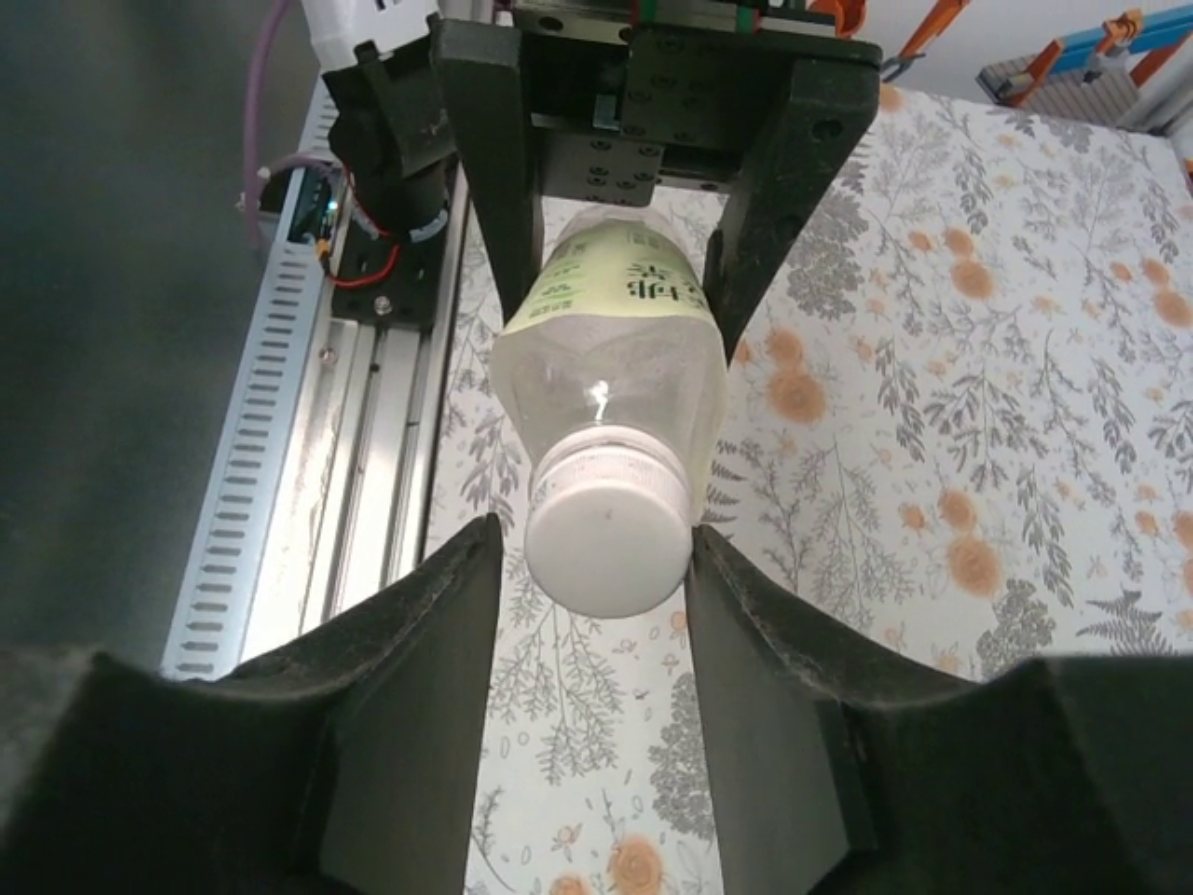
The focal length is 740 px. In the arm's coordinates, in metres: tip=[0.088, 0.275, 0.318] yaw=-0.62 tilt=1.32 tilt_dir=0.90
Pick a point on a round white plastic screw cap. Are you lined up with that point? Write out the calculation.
Round white plastic screw cap: at (599, 532)
Going straight down, the gripper lands at: (591, 538)
Gap right in the image ≈ -0.002 m
Gap up in the image ≈ -0.005 m
Image right, in the arm's axes = (cos(yaw), sin(yaw)) = (cos(-0.62), sin(-0.62)) = (0.814, -0.581)
Image up, in the arm's axes = (-sin(yaw), cos(yaw)) = (0.581, 0.814)
Move = gap right × image right + gap up × image up = -0.002 × (0.814, -0.581) + (-0.005) × (0.581, 0.814) = (-0.005, -0.003) m
Target = tip + move = (0.088, 0.275) + (-0.005, -0.003) = (0.083, 0.272) m
Length of the move = √((-0.005)² + (-0.003)²) = 0.006 m
Lined up (within 0.02 m)? 0.006 < 0.02, so yes
